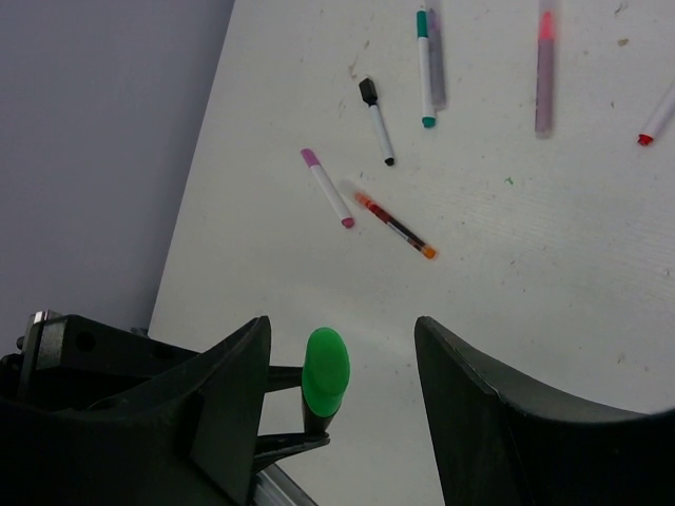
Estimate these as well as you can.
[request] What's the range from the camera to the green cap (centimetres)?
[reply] Around 15.0 cm.
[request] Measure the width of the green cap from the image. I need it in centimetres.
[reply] I'd put it at 1.8 cm.
